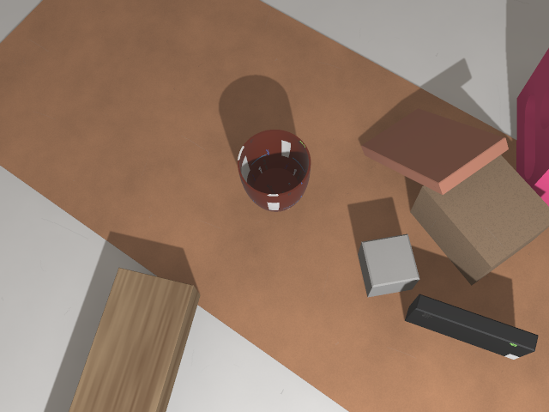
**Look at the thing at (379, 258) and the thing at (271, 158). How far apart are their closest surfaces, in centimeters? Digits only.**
5.0

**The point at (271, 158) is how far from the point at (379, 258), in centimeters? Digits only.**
10.6

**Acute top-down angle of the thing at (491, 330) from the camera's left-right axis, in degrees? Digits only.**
21

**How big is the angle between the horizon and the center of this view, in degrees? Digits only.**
69

